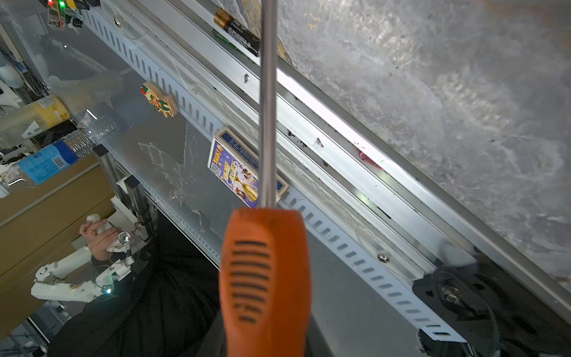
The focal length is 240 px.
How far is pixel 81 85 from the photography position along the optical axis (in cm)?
43.2

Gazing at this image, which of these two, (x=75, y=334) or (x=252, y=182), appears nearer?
(x=252, y=182)

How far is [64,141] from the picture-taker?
0.544 meters

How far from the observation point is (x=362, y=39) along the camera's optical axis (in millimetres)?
139

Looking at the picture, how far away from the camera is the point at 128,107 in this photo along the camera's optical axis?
36.3cm

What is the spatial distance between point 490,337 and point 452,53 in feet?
0.641

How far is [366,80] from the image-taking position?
150mm

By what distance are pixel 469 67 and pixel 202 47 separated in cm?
18.9

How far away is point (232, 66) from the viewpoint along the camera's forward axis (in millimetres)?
202

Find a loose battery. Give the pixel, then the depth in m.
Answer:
[236, 32], 0.173 m

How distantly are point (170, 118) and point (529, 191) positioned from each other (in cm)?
33.1

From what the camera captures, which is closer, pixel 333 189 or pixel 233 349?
pixel 233 349

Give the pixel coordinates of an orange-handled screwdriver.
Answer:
(265, 290)

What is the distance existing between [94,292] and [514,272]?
2.790 ft

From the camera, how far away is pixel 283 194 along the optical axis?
244mm

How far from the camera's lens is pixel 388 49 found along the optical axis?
0.135 metres

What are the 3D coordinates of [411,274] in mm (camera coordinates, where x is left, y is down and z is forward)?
(-108, 79, 223)

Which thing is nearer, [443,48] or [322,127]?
[443,48]

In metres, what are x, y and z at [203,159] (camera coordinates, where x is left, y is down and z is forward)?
(0.114, -0.024, 0.318)
